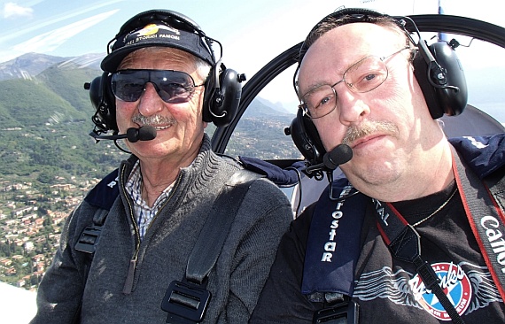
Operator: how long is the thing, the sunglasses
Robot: About 13.9 cm
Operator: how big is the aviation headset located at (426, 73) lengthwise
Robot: About 23.5 cm
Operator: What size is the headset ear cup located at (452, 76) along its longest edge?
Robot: About 9.3 cm
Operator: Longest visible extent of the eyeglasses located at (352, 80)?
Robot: About 15.6 cm
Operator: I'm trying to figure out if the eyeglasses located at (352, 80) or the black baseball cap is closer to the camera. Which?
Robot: The eyeglasses
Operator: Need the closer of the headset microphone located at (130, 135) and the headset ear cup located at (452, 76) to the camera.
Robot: The headset ear cup
